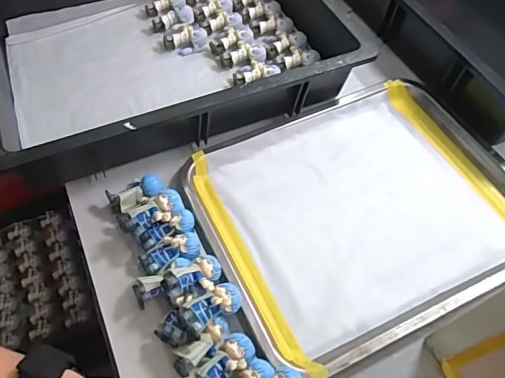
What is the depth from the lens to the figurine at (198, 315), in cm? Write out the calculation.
Edges: (156, 331), (241, 302)
Actual span across the view ~ 8.3 cm
Span in the image = sqrt((241 - 156)**2 + (331 - 302)**2) = 90 px
Focal length ~ 450 px
Distance = focal length * actual span / span in the image = 450 * 8.3 / 90 = 41.5 cm
